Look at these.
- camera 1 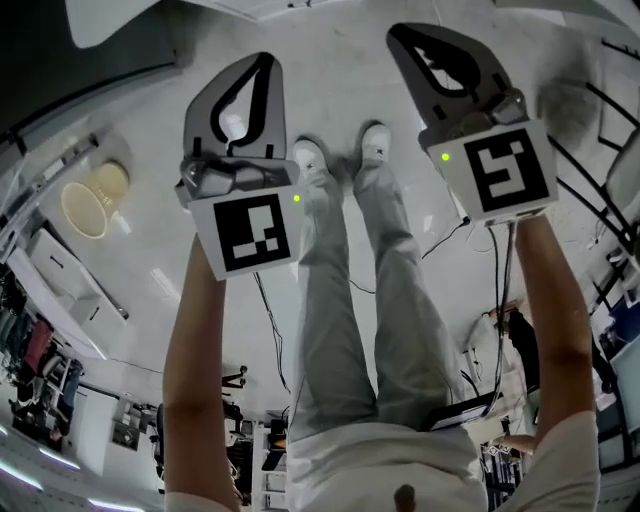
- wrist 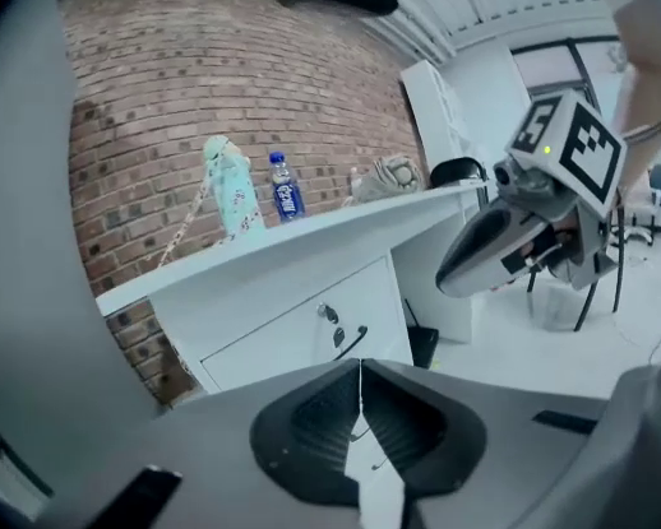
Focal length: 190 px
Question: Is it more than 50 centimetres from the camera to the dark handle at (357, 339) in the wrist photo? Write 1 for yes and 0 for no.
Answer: 0

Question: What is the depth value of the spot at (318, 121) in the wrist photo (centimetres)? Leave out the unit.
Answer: 85.1

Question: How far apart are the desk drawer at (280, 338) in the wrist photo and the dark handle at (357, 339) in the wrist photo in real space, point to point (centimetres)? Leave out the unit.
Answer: 12.7

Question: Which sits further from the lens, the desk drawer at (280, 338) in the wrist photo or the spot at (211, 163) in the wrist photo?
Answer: spot at (211, 163) in the wrist photo

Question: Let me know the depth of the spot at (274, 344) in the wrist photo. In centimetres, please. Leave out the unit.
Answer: 21.2

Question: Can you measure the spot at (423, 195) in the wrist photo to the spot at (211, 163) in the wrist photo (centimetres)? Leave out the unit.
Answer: 38.1

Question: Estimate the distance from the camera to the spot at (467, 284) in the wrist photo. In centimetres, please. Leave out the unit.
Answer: 13.8

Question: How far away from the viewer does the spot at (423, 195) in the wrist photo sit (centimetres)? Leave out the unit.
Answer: 28.5

